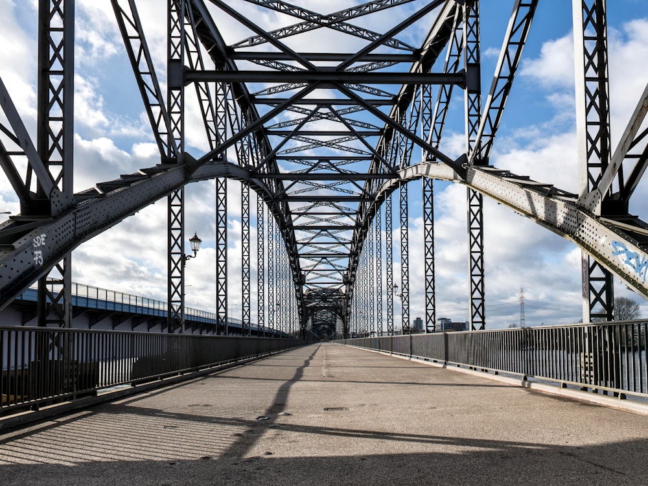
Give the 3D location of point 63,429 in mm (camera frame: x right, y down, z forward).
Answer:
(-3006, 2147, 7406)

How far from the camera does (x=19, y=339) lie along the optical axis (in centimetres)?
834

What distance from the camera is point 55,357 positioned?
9109 mm

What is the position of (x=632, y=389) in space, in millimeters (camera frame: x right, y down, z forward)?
(4102, 1941, 8539)

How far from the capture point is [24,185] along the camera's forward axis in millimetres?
9750

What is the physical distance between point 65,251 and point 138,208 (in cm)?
405

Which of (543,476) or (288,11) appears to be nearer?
(543,476)

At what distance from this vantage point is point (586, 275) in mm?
11242

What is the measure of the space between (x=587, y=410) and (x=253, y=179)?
25.8 metres

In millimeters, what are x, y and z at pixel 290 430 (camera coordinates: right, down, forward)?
(-373, 2097, 7184)

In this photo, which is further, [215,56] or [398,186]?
[398,186]

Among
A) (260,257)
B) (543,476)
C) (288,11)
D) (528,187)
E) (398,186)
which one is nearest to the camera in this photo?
(543,476)

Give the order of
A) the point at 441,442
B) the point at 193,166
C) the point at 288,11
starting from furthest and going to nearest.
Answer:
the point at 288,11
the point at 193,166
the point at 441,442

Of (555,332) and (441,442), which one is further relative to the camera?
(555,332)

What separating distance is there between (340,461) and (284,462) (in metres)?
0.47

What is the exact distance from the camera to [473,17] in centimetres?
2045

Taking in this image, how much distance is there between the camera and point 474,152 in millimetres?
18219

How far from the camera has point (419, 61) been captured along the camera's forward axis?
27812 mm

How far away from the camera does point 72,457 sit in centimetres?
579

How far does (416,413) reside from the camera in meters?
8.51

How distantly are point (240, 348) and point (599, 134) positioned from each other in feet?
59.7

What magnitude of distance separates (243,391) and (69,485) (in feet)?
24.2

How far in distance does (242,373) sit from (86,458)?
40.0 ft
